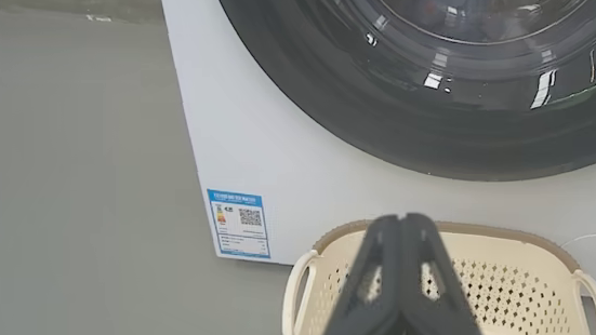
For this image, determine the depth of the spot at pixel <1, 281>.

The depth is 27.6 in.

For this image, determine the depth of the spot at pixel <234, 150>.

The depth is 22.6 in.

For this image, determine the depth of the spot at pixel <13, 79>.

The depth is 42.3 in.

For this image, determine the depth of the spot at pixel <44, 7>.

The depth is 50.5 in.

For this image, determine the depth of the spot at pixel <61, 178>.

The depth is 33.3 in.

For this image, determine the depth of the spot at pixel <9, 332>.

The depth is 25.4 in.

